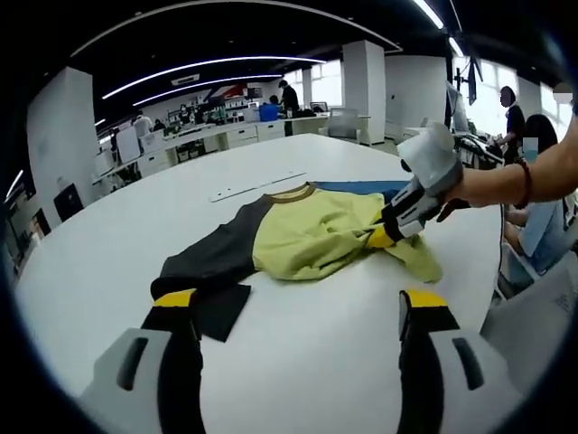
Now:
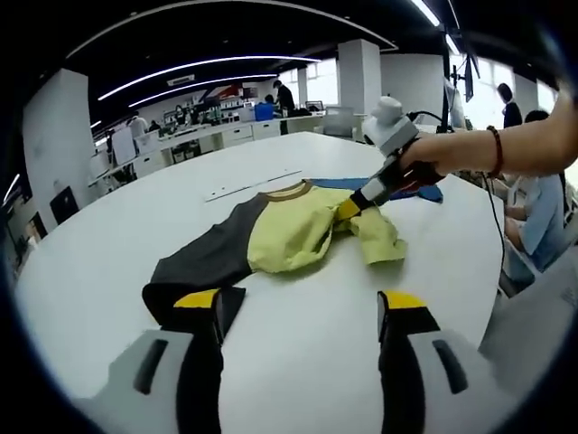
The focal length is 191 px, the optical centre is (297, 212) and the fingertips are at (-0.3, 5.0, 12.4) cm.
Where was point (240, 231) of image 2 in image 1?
[246, 231]
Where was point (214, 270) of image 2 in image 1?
[221, 269]
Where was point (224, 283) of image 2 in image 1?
[230, 280]
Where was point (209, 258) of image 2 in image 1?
[216, 256]
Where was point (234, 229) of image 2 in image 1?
[240, 229]
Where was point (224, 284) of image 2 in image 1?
[230, 281]
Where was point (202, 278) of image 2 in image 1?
[210, 275]
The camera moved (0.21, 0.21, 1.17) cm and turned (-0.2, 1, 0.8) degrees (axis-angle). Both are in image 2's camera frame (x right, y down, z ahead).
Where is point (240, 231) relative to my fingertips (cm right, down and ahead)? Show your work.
Same point in image 1: (246, 231)
Lens distortion: small
Corrected for the turn = (246, 231) rotated by (0.2, -1, -0.8) degrees = (243, 231)
Disparity in x = 243 - 240 = 3 px, too small to triangulate
Estimated depth ~ 32.4 cm
Right of the camera ~ -9.9 cm
Down from the camera ~ 3.3 cm
Offset = (right, down, depth) - fingertips = (-9.9, 3.3, 32.4) - (-0.3, 5.0, 12.4) = (-9.6, -1.7, 20.0) cm
Between the fingers? no
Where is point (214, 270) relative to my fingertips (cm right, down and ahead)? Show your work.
Same point in image 1: (221, 269)
Lens distortion: small
Corrected for the turn = (221, 269) rotated by (0.2, -1, -0.8) degrees = (218, 270)
Disparity in x = 218 - 214 = 4 px, too small to triangulate
Estimated depth ~ 24.6 cm
Right of the camera ~ -11.8 cm
Down from the camera ~ 8.4 cm
Offset = (right, down, depth) - fingertips = (-11.8, 8.4, 24.6) - (-0.3, 5.0, 12.4) = (-11.5, 3.4, 12.2) cm
Between the fingers? no
